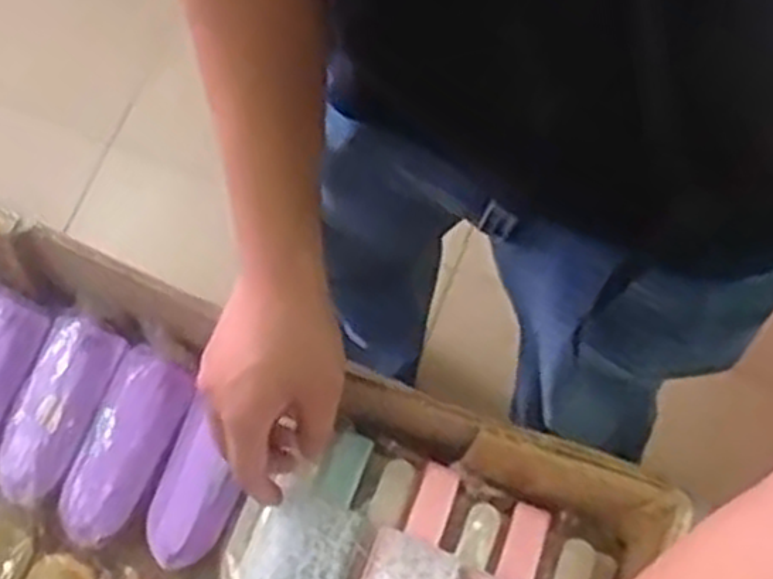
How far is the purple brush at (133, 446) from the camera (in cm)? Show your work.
Opposite edges: (169, 357), (78, 546)
Real size parallel to the image plane ≈ 14.5 cm
Size in pixels = √((169 − 78)² + (546 − 357)²) = 210 px
Focal length ≈ 1010 px
Depth = focal length × real size / size in pixels = 1010 × 14.5 / 210 = 69.7 cm
